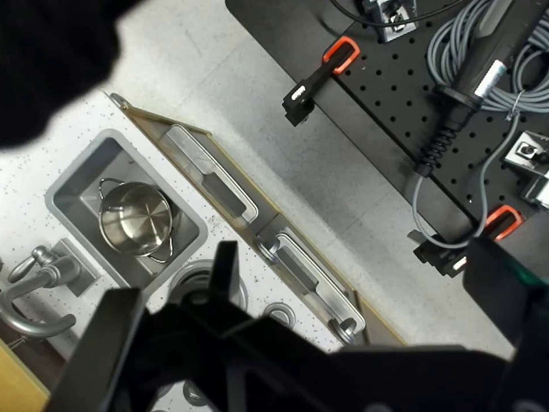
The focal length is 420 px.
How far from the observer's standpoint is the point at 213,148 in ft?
3.42

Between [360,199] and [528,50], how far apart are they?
0.77 meters

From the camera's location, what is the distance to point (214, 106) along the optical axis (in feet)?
4.23

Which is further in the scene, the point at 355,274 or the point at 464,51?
the point at 355,274

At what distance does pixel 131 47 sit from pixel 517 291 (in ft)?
4.60

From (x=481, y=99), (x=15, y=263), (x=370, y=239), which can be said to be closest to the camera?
(x=481, y=99)

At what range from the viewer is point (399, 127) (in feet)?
1.65

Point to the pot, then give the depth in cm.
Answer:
(135, 220), 74.6 cm

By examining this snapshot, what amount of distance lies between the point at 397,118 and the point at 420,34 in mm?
100

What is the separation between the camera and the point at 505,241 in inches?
19.55

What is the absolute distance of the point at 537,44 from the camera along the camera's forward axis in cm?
45.4

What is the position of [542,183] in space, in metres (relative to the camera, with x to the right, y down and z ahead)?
(0.290, -0.024, 0.449)

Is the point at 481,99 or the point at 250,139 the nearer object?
the point at 481,99

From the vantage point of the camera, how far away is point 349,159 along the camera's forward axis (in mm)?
1218

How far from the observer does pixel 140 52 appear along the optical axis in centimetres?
131.2

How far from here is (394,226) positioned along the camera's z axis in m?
1.21

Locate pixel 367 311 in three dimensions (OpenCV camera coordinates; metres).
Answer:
(0.242, 0.273, 1.088)

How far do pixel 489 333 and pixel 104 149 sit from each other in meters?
1.14
